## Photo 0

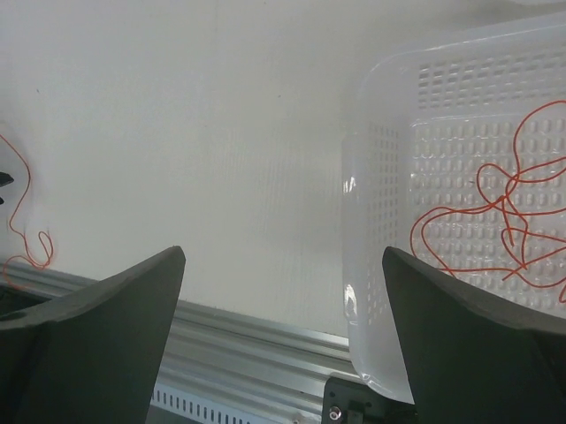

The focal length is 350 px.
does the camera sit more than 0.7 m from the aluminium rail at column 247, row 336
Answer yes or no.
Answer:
no
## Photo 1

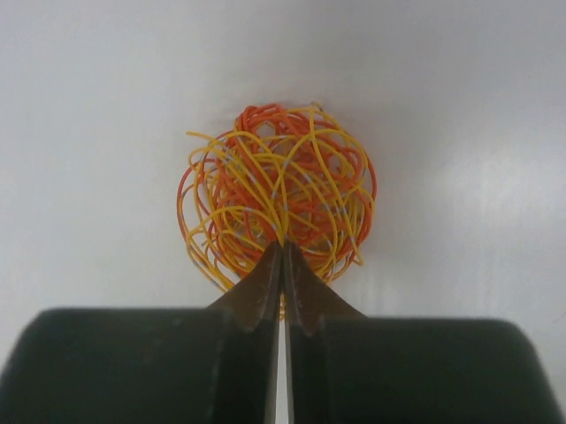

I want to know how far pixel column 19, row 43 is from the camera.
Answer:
~0.212 m
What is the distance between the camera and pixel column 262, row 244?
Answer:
~0.154 m
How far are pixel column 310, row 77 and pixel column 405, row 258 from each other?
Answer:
~0.095 m
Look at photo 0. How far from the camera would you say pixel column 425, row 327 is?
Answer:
~0.106 m
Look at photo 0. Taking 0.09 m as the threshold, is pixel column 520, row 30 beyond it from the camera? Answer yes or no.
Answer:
yes
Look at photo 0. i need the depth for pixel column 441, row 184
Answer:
~0.325 m
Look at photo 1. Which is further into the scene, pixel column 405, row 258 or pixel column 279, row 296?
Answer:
pixel column 405, row 258
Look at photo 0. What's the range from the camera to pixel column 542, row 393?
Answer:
~0.061 m
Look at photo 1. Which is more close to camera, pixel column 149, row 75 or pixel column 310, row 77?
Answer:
pixel column 310, row 77
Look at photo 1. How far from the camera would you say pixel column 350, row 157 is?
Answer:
~0.150 m
